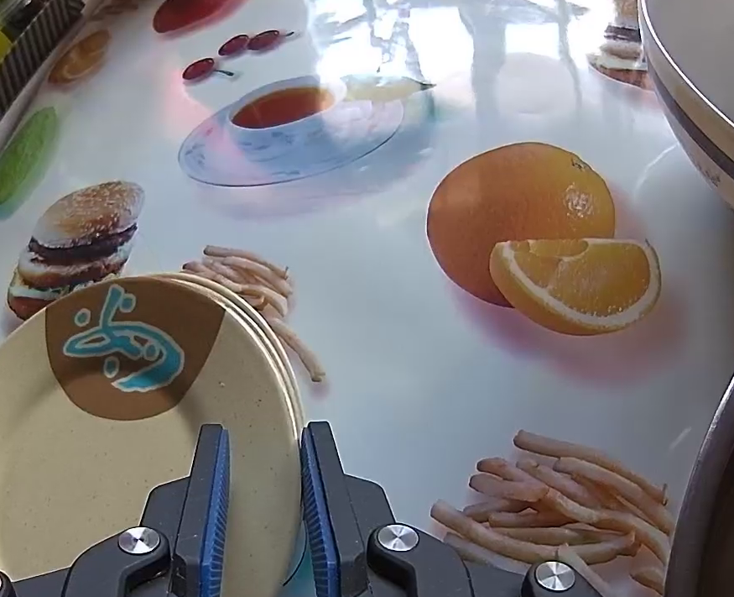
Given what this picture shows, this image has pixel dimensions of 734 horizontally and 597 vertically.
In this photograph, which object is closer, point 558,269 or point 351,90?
point 558,269

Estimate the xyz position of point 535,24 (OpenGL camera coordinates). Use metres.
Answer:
(0.083, 0.123, -0.205)

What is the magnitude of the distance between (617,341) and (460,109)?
10.8 centimetres

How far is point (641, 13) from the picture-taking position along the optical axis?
11.3 cm

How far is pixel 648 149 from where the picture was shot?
6.36 inches

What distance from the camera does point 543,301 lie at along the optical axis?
0.15m

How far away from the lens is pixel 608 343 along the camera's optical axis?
139mm

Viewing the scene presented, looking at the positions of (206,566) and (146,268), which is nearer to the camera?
(206,566)

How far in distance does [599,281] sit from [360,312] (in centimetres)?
7.7

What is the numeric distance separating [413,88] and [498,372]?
12.6 cm

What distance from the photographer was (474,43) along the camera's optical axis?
0.689ft

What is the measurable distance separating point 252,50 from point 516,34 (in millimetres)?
143

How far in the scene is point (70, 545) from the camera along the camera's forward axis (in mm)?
130

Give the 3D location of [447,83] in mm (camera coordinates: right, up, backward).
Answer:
(37, 89, -202)

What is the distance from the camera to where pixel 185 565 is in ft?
0.22

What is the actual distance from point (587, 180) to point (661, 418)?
0.267ft

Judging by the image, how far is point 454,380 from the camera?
0.484 ft

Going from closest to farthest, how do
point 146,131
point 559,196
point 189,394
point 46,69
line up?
point 189,394 → point 559,196 → point 146,131 → point 46,69

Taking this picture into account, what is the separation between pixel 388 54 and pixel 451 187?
8.8 cm

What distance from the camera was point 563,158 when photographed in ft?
0.56

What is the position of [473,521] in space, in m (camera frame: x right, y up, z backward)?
(0.031, -0.059, -0.128)

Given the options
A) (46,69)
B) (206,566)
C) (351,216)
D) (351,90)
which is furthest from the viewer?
(46,69)

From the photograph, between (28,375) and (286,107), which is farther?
(286,107)
